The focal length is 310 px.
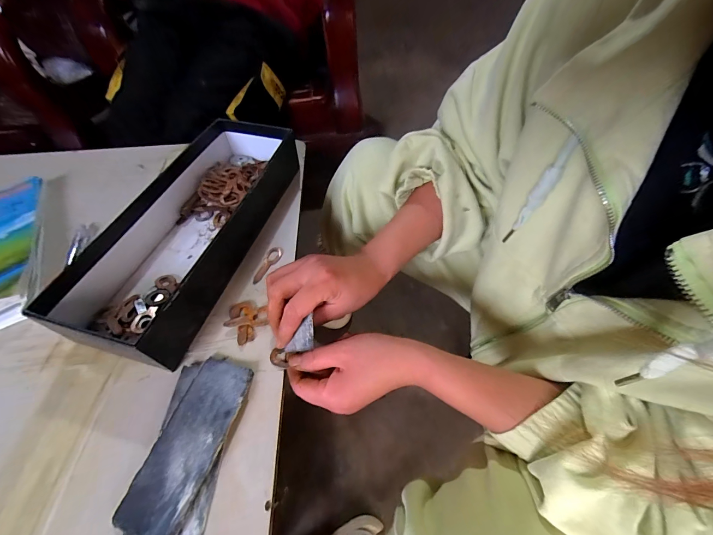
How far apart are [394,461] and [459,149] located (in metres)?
0.607

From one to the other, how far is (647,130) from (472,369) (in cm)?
20.8

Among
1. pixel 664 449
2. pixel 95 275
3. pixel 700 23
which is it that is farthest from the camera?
pixel 95 275

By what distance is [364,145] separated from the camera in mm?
454

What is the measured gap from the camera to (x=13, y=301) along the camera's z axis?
1.075 feet

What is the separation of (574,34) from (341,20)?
2.414 feet

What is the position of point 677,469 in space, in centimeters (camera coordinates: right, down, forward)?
(20.4, 12.8, 19.5)

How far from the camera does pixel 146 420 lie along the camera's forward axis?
276mm

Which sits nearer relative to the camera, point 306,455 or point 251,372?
point 251,372

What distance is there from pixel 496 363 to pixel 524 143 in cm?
26.5

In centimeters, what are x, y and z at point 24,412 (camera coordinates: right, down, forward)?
(-31.1, 13.6, 28.8)

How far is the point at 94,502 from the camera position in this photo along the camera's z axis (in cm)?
24.1

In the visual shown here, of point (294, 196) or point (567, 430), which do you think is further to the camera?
point (294, 196)

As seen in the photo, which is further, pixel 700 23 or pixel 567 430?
pixel 567 430

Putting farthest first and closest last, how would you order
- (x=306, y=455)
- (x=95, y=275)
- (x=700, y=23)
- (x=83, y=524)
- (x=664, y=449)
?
1. (x=306, y=455)
2. (x=95, y=275)
3. (x=83, y=524)
4. (x=664, y=449)
5. (x=700, y=23)

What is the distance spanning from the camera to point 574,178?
0.250m

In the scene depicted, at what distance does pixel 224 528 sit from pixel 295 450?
1.394ft

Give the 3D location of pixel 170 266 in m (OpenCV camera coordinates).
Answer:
(-0.228, -0.002, 0.377)

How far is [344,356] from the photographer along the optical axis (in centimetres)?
27.9

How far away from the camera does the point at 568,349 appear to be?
29.0 cm

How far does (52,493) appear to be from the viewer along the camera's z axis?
0.247m

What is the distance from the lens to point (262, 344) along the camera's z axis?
32.2cm

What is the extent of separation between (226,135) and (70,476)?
0.451 meters
